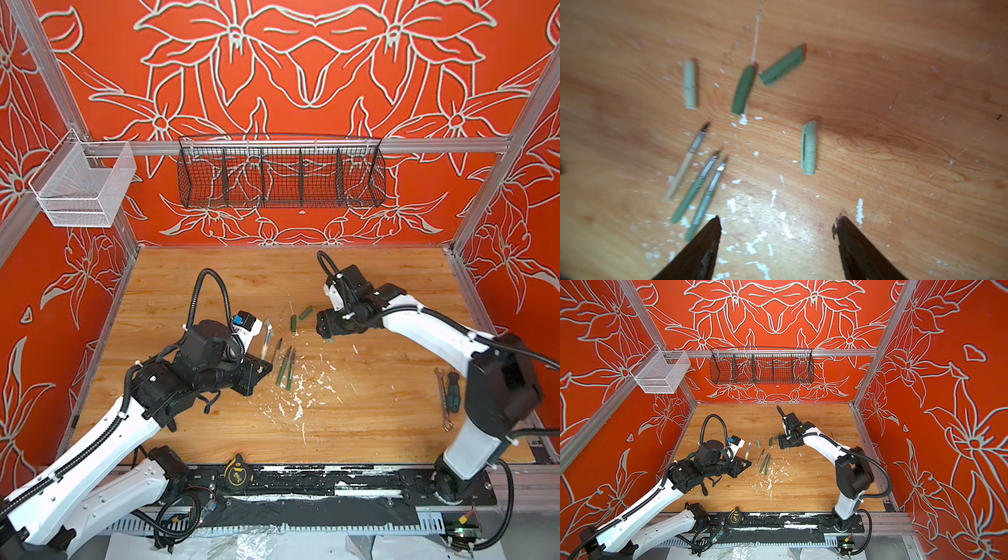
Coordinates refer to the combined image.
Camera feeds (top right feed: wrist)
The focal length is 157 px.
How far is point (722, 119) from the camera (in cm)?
21.1
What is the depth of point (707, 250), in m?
0.078
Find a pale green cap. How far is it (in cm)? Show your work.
Location: (809, 147)
Opposite edges: (808, 174), (810, 121)
Span in the image = sqrt((810 - 808)**2 + (174 - 121)**2) = 53 px
Actual span ~ 5.7 cm
Depth = focal length * actual span / span in the image = 157 * 5.7 / 53 = 16.9 cm
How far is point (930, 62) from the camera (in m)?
0.164
